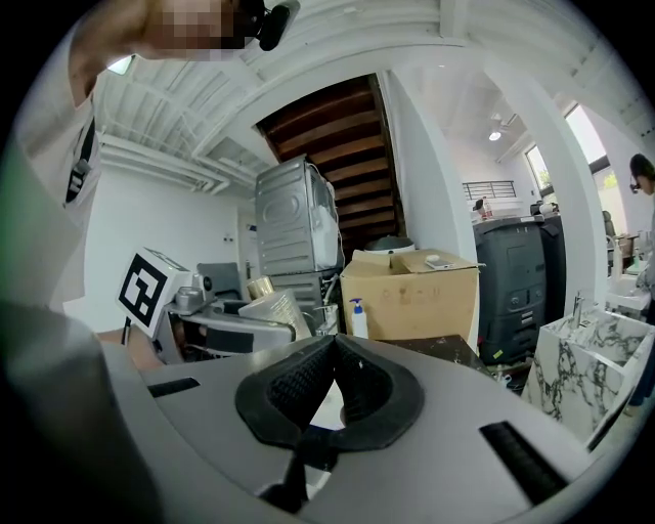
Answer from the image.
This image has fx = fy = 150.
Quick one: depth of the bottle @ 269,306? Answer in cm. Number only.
14.7
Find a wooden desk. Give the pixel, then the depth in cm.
no wooden desk in this image
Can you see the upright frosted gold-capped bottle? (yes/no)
no
